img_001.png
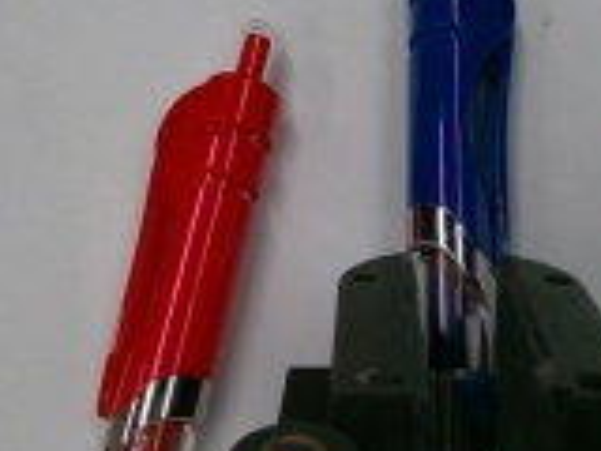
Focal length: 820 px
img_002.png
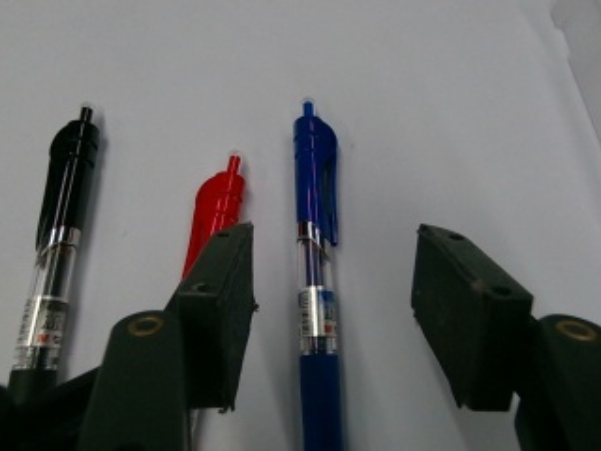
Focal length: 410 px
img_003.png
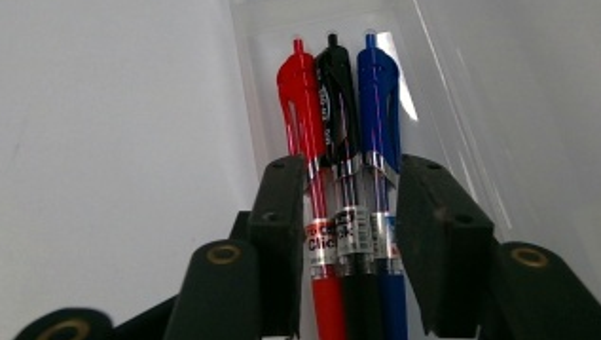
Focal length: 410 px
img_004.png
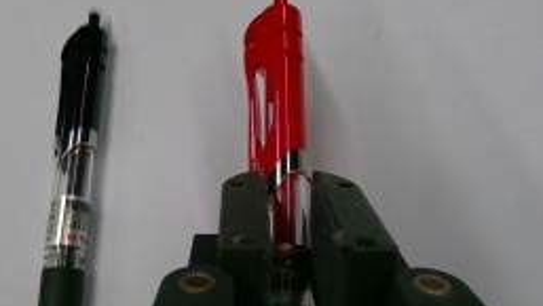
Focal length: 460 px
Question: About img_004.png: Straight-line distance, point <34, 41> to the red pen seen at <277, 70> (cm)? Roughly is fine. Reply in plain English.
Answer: Measured in 3D, the distance from point <34, 41> to the red pen seen at <277, 70> is 12 centimeters.

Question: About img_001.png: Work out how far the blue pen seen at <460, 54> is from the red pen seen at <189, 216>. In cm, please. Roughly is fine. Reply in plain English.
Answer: Measured point to point, the blue pen seen at <460, 54> and the red pen seen at <189, 216> are 4 centimeters apart.

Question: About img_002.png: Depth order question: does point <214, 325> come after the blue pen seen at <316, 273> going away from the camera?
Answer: No.

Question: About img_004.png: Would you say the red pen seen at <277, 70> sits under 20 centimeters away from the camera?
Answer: Yes.

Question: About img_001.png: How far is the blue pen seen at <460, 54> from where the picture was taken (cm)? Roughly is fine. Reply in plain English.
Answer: The blue pen seen at <460, 54> is at a depth of 10 centimeters.

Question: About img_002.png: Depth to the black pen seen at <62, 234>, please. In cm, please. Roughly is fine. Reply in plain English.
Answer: Looking through the camera, the black pen seen at <62, 234> is about 13 centimeters away.

